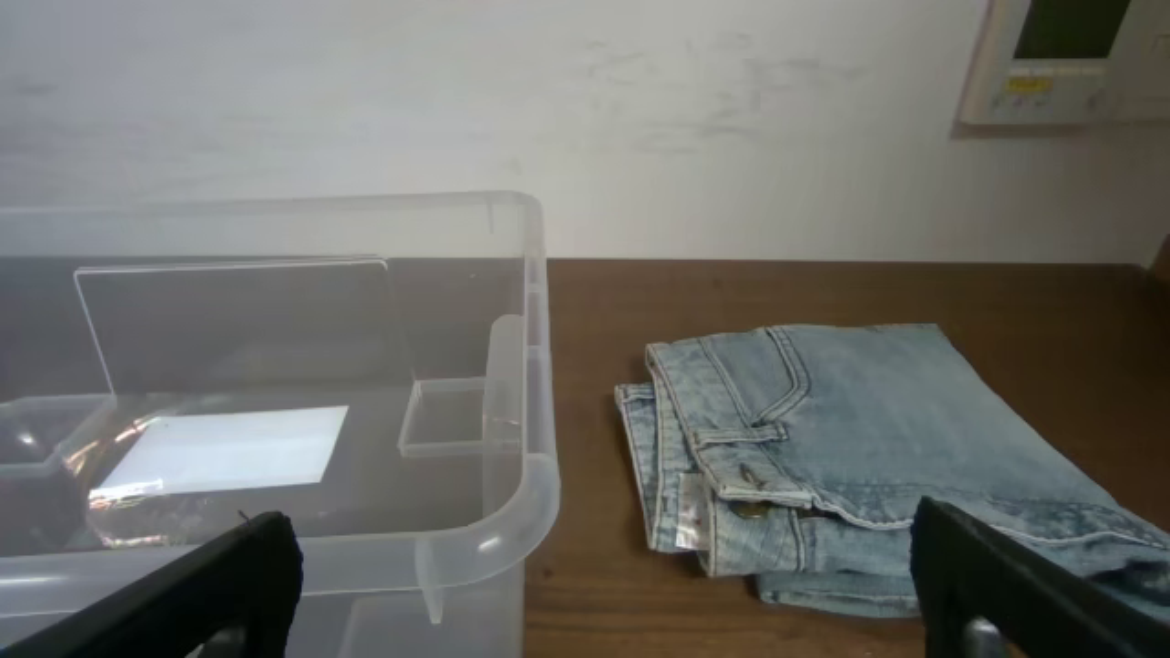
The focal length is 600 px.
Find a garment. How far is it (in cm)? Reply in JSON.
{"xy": [834, 421], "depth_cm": 33.1}
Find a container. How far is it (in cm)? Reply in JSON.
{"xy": [275, 355], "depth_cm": 40.3}
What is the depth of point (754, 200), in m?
0.606
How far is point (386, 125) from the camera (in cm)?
57.9
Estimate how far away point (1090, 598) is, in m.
0.064
